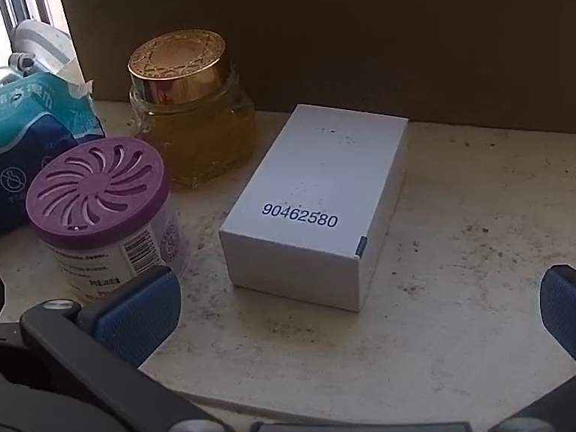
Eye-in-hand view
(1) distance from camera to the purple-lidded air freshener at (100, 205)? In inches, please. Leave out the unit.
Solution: 8
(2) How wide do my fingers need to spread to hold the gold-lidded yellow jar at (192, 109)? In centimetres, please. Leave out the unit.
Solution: 6
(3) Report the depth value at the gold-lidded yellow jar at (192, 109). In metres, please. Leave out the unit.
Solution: 0.28
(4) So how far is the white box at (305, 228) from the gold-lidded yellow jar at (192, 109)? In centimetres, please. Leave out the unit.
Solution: 10
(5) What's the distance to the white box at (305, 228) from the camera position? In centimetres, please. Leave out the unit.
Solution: 22
